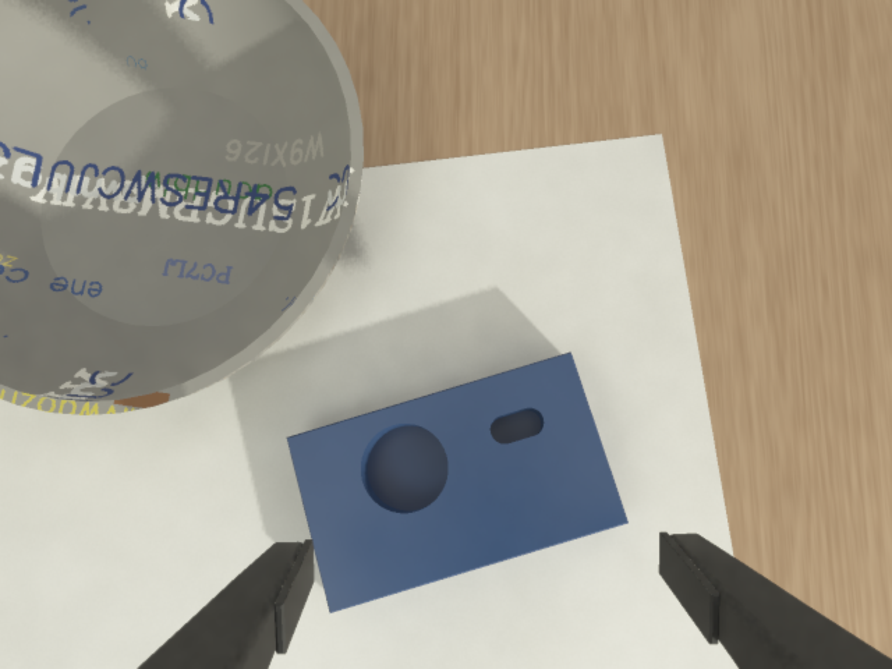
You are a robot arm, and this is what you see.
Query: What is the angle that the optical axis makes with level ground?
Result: ~79°
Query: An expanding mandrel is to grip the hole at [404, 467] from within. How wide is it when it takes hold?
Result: ~3 centimeters
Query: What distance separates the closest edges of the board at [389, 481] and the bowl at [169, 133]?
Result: ~3 centimeters
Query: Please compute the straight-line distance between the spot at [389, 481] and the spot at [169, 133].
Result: ~14 centimeters
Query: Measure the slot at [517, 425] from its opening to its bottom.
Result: ~1 centimeter
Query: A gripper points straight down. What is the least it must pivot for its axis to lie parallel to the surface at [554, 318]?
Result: ~90°
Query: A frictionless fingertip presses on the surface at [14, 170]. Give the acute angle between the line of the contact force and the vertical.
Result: ~39°
